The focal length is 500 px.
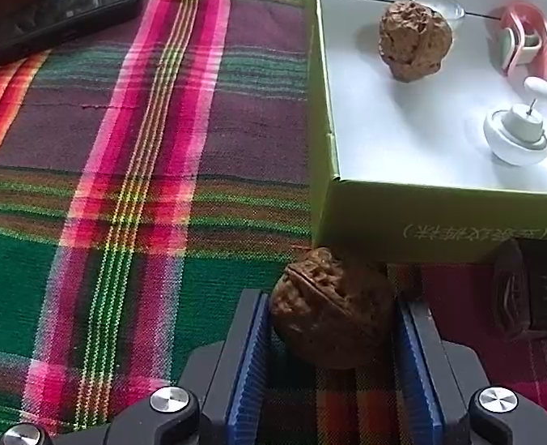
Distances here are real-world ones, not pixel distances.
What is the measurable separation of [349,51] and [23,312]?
15.4 cm

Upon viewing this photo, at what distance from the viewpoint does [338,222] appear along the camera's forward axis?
121 mm

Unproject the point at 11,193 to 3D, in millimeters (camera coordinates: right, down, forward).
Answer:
(-86, -8, 147)

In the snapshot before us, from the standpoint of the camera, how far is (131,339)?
0.126m

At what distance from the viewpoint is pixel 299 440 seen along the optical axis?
4.49 inches

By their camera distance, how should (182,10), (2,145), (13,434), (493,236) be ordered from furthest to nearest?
(182,10) → (2,145) → (493,236) → (13,434)

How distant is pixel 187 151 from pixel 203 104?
0.073 ft

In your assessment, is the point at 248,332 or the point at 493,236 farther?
the point at 493,236

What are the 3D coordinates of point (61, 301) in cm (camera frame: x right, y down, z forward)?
(-5.9, 2.3, 13.0)

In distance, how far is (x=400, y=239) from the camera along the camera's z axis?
0.418 ft

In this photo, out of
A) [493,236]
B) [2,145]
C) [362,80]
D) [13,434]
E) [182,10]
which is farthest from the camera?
[182,10]

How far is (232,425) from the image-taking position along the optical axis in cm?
7.8

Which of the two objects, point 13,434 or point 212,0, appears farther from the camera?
point 212,0

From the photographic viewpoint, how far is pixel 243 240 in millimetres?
144

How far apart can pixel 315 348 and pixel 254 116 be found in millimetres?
90

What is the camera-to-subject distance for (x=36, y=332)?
12.4 centimetres

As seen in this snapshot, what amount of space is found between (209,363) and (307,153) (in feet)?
0.287

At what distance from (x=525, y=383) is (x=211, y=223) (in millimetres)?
102

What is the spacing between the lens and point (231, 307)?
0.435ft

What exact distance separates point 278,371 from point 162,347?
0.031 m

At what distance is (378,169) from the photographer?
160mm

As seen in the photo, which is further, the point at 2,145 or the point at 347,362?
the point at 2,145

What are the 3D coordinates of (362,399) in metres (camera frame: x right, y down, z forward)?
(0.022, 0.045, 0.120)
